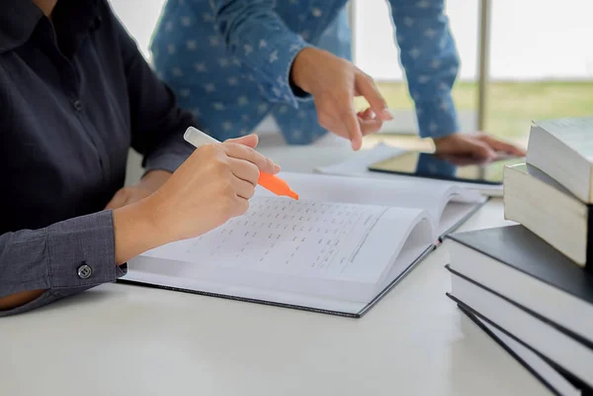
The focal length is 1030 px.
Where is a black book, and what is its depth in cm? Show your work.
Position in the image: (312, 245)
Opposite edges: (120, 280), (484, 200)
Apparent span = sqrt((484 - 120)**2 + (280 - 200)**2) = 373 px
Actual span ~ 36.2 cm
Distance = focal length * actual span / apparent span = 1030 * 36.2 / 373 = 100.0 cm
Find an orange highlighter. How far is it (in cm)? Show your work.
Position in the image: (263, 178)
Opposite edges: (186, 131), (297, 198)
Apparent span = sqrt((297 - 186)**2 + (198 - 131)**2) = 130 px
Actual span ~ 12.9 cm
Distance = focal length * actual span / apparent span = 1030 * 12.9 / 130 = 102.2 cm
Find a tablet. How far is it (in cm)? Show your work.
Position in the image: (446, 167)
Opposite edges: (371, 165), (523, 161)
Apparent span = sqrt((523 - 371)**2 + (165 - 161)**2) = 152 px
Actual span ~ 19.8 cm
Distance = focal length * actual span / apparent span = 1030 * 19.8 / 152 = 134.2 cm
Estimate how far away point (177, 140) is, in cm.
137.9
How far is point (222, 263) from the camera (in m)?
0.973
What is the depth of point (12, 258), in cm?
94.3
